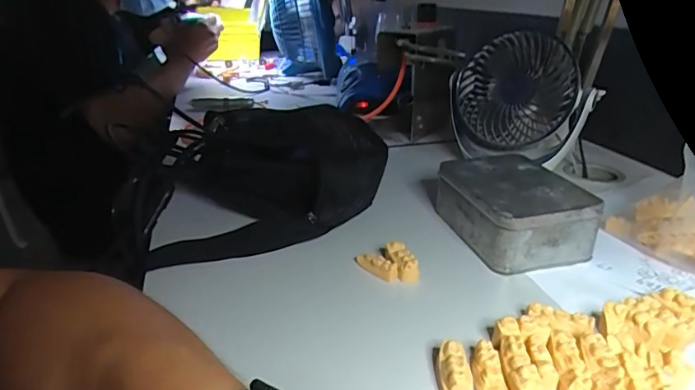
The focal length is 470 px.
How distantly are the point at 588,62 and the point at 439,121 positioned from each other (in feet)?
0.694

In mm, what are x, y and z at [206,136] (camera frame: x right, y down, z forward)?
(-143, -60, 476)

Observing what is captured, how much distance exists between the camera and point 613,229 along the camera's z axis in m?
0.420

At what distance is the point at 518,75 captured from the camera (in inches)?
21.12

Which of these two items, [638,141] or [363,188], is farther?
[638,141]

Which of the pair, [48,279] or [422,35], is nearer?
[48,279]

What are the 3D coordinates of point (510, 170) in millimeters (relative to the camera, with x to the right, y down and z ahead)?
(150, -22, 431)

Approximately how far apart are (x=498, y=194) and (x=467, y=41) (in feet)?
1.325

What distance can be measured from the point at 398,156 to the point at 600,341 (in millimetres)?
367

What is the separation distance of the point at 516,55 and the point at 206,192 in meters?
0.374

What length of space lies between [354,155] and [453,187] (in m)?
0.100

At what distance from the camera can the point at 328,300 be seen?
46.6cm

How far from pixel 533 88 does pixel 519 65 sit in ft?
0.114

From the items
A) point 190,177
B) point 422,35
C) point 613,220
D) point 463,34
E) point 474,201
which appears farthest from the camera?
point 463,34

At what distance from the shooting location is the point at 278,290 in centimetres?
43.7

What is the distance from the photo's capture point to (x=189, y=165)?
474mm

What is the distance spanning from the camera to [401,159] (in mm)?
608

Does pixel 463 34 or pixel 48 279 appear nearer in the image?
pixel 48 279

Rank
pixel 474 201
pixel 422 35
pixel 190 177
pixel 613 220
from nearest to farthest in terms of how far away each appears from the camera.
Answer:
pixel 474 201, pixel 613 220, pixel 190 177, pixel 422 35

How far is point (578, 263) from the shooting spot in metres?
0.381

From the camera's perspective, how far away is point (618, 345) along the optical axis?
11.04 inches

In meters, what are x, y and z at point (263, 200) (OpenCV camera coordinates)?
(-0.081, 0.005, 0.450)

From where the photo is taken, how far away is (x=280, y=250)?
1.308 ft
